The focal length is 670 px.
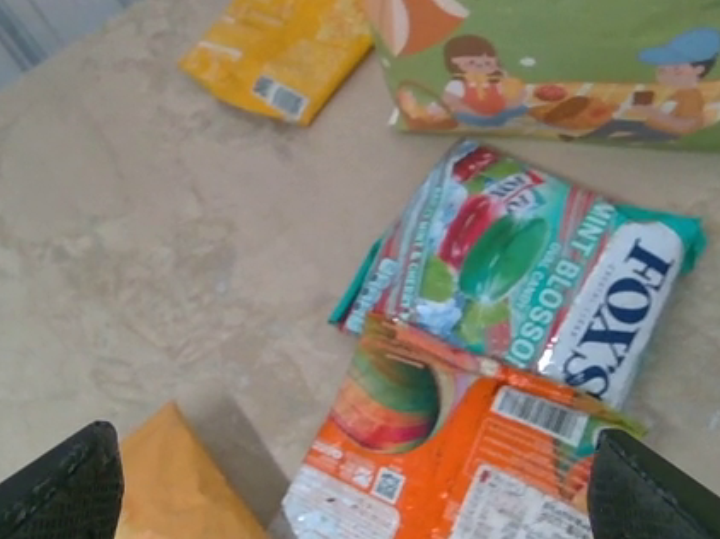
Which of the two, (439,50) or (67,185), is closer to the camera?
(439,50)

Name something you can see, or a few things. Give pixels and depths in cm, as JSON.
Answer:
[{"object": "green-and-white packet", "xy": [543, 256], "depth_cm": 31.3}, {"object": "red-orange packet", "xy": [475, 495], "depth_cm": 26.7}]

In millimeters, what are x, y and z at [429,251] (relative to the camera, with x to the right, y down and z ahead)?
(35, -9, 338)

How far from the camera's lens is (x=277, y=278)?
1.275ft

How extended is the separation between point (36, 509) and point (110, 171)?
442 mm

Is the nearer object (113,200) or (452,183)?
(452,183)

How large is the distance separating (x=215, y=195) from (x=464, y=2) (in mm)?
210

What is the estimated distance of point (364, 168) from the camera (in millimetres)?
420

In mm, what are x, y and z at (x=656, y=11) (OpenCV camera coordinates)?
(126, -110, 281)

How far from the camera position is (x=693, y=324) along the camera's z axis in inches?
12.44

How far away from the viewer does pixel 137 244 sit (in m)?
0.429

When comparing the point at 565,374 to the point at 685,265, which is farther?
the point at 685,265

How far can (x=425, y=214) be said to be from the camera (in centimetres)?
35.2

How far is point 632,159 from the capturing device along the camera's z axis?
37.6 centimetres

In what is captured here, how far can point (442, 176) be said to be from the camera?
0.363 metres

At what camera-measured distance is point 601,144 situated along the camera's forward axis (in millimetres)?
383

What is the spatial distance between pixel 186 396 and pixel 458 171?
0.618 ft

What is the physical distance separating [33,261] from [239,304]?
16.3cm
